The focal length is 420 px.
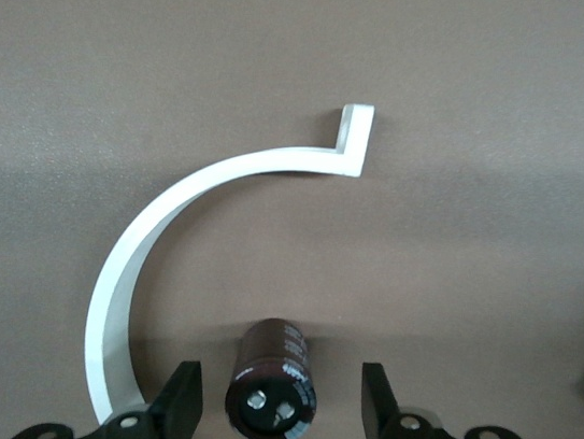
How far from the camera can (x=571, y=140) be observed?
170mm

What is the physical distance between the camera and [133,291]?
0.168m

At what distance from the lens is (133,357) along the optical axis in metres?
0.172

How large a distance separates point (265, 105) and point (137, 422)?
0.390 feet

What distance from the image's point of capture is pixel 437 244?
174 mm

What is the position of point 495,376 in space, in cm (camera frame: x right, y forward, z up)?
(9.1, 18.0, -7.0)

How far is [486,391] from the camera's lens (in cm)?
18.1

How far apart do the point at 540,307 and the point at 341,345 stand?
9.0 cm

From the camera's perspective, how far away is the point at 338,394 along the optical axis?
0.179m

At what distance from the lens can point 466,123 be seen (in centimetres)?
16.9

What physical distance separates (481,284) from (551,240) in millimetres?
36

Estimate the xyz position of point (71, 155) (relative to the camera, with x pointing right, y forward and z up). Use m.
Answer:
(-0.087, 0.169, 0.025)

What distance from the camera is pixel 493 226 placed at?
0.173 meters

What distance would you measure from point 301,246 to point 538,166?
0.105 meters

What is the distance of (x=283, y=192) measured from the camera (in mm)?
171

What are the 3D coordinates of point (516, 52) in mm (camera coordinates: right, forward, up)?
(91, 167, 67)

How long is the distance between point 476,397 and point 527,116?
0.124m

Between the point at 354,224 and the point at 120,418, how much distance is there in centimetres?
10.8
